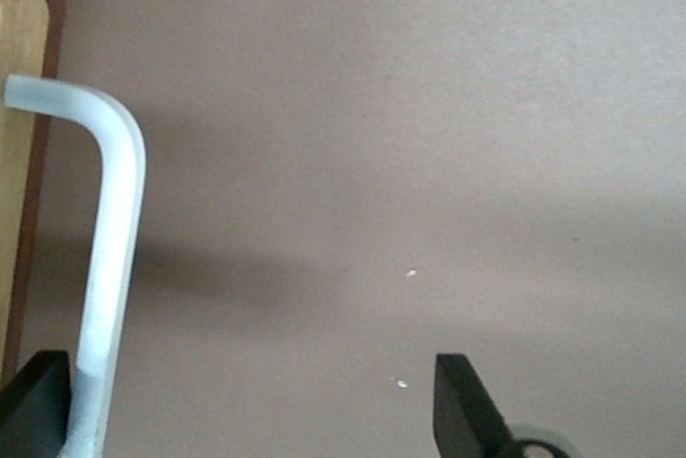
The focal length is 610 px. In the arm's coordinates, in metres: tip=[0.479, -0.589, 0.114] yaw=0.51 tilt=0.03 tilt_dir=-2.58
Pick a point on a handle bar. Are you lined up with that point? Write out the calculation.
Handle bar: pixel (107, 274)
Where the gripper would land: (279, 262)
Offset right in the image ≈ -0.030 m
Offset up in the image ≈ 0.038 m
Image right, in the arm's axes = (cos(yaw), sin(yaw)) = (cos(0.51), sin(0.51)) = (0.873, 0.488)
Image up, in the arm's axes = (-sin(yaw), cos(yaw)) = (-0.488, 0.873)
Move = offset right × image right + offset up × image up = -0.030 × (0.873, 0.488) + 0.038 × (-0.488, 0.873) = (-0.045, 0.019) m
Target = tip + move = (0.479, -0.589) + (-0.045, 0.019) = (0.434, -0.570) m
Distance to move = √((-0.045)² + 0.019²) = 0.049 m
Lined up (within 0.02 m)? 0.049 ≥ 0.02, so no
